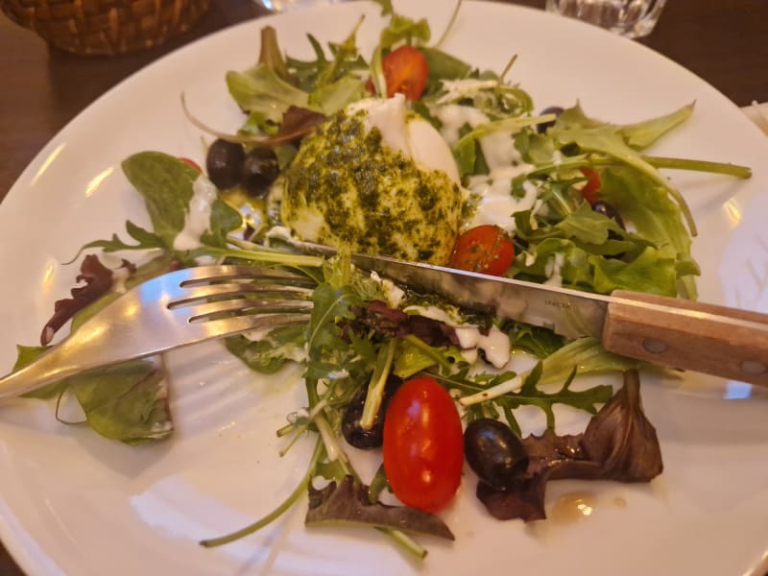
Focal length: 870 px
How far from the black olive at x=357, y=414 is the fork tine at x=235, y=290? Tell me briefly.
Approximately 2.3 inches.
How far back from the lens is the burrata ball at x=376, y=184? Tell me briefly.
Its depth is about 11.7 inches.
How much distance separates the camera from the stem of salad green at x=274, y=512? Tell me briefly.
10.0 inches, roughly.
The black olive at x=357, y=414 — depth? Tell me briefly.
10.5 inches.
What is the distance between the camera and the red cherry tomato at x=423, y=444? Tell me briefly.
The depth is 9.9 inches.
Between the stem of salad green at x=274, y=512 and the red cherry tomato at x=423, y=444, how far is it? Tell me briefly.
1.9 inches or so.
